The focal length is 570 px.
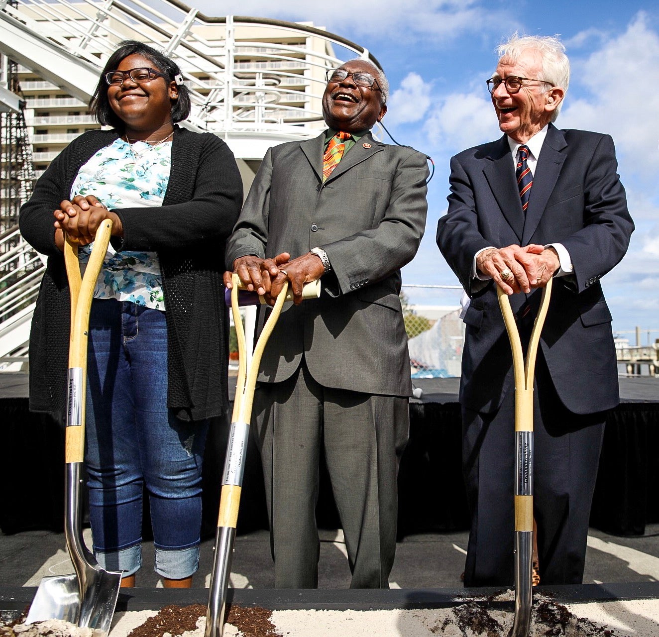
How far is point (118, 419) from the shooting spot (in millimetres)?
1821

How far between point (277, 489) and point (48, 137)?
67.9 meters

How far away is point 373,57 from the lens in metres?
7.82

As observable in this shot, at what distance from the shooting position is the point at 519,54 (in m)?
1.88

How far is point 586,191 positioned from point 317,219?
2.84ft

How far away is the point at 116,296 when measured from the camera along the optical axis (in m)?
1.83

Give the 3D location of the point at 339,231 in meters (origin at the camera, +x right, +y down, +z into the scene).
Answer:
(0.03, -0.28, 1.87)

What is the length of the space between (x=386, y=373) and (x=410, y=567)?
1676 mm

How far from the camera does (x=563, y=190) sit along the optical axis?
1840mm

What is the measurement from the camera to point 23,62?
23.7 ft

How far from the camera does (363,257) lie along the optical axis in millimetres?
1721

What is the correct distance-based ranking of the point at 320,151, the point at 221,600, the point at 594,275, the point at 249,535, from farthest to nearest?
the point at 249,535
the point at 320,151
the point at 594,275
the point at 221,600

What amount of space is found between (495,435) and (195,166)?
1.32m

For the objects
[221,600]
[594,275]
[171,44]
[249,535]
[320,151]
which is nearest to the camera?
[221,600]

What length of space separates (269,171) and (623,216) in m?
1.20

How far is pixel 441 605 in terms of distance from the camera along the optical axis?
1438 millimetres

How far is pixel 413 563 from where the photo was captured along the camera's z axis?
308 centimetres

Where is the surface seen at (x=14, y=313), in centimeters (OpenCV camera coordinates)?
(-470, -7, 857)

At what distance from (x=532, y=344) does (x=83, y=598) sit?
50.0 inches

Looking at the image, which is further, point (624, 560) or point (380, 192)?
point (624, 560)

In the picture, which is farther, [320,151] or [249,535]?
[249,535]

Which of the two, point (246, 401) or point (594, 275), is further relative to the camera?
point (594, 275)

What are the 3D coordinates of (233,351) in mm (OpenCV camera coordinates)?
(-3631, 1236, 21734)
